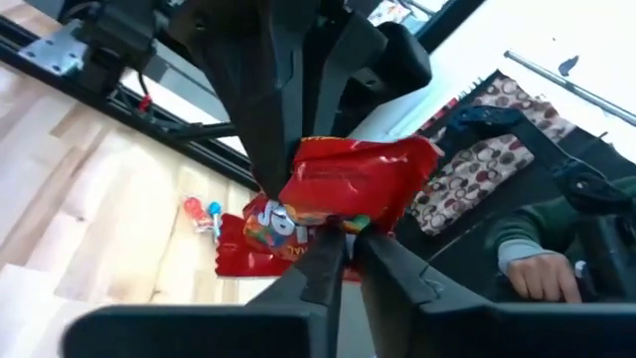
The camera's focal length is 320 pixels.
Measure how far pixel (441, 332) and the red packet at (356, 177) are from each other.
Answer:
My estimate is 5.9 cm.
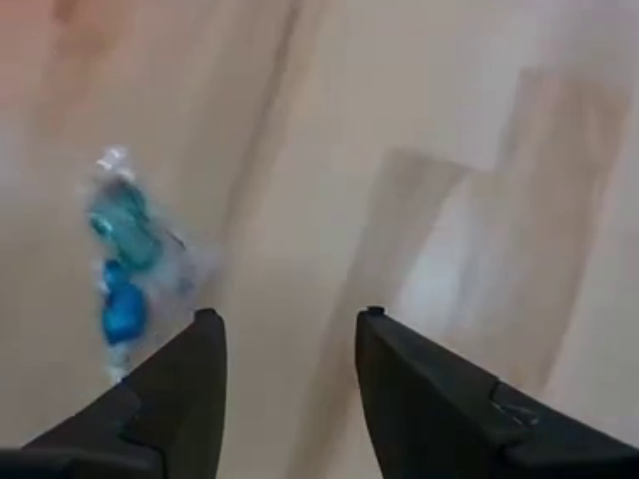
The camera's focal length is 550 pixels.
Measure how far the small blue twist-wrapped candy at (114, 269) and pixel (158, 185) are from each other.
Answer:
My estimate is 4.2 cm.
